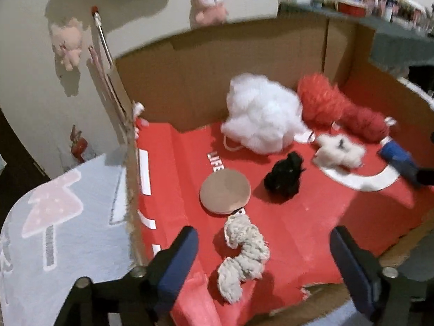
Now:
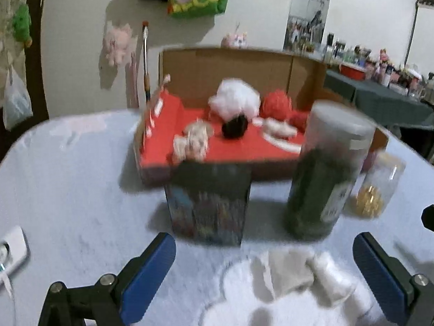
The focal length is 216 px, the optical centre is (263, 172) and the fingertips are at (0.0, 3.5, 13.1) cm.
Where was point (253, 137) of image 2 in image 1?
[312, 179]
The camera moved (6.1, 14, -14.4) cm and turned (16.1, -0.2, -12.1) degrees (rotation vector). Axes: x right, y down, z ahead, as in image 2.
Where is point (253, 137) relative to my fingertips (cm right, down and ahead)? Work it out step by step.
Match in image 1: (312, 179)
Lens distortion: small
Without the rotation = (312, 179) rotated by (-16.1, 0.2, 12.1) degrees = (306, 253)
Shift in y = 253 - 137 = 116 px
Pixels from centre = 253 - 172 = 81 px
Depth = (focal length * move down - pixels from centre * move ahead) / shift = (216 * 14 - 81 * (-14.4)) / 116 = (3024 - (-1166.4)) / 116 = 4190.4 / 116 = 36.1 cm
Right of the camera = (x - centre x) * depth / focal length = (253 - 263) * 36.1 / 216 = -1.7 cm
Down from the camera = (y - centre y) * depth / focal length = (137 - 172) * 36.1 / 216 = -5.8 cm
Offset = (right, down, depth) - fingertips = (-1.7, -5.8, 36.1) - (0.0, 3.5, 13.1) = (-1.7, -9.3, 23.0) cm
Would closing now pinch that exact spot? no
